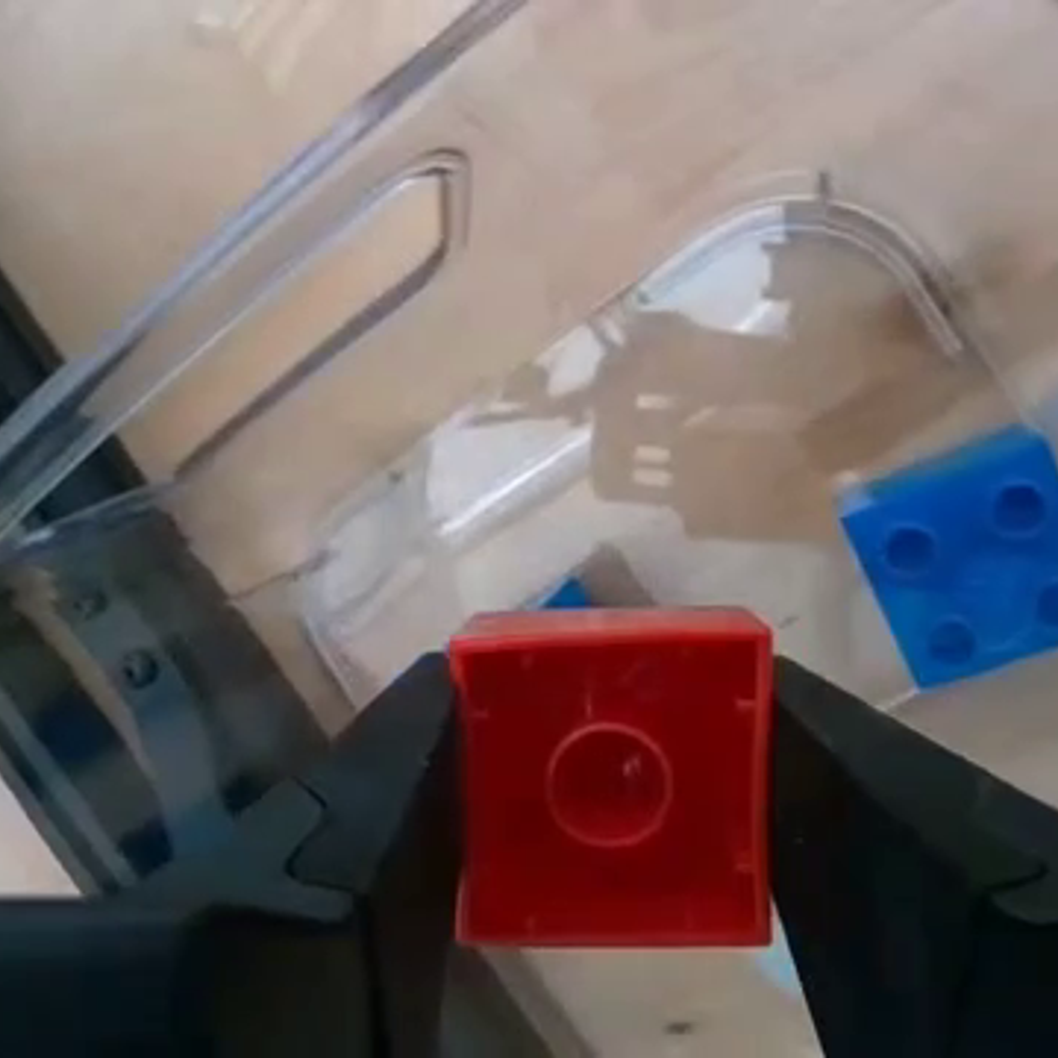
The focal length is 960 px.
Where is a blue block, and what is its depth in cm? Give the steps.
Location: (983, 568)
Edges: (934, 458), (1022, 657)
Span in pixels = √((1022 − 934)² + (657 − 458)²) = 218 px
Actual span ≈ 3.3 cm
Depth = focal length × actual span / span in pixels = 960 × 3.3 / 218 = 14.5 cm
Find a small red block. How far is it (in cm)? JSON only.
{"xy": [609, 695], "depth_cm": 9.1}
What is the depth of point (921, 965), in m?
0.064
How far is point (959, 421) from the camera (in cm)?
16.2
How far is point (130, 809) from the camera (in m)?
0.219
